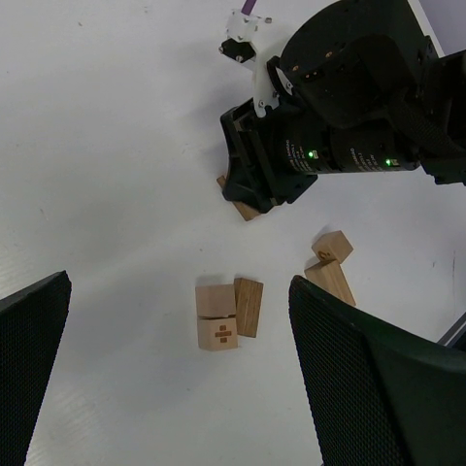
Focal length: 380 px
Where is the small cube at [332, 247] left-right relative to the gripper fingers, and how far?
right by 17.0 cm
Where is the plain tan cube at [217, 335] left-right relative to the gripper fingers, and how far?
right by 3.0 cm
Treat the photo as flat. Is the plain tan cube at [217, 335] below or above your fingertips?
below
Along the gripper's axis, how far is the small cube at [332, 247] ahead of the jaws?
19.5 cm
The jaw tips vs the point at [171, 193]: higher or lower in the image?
lower
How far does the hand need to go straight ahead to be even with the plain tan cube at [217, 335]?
8.0 cm
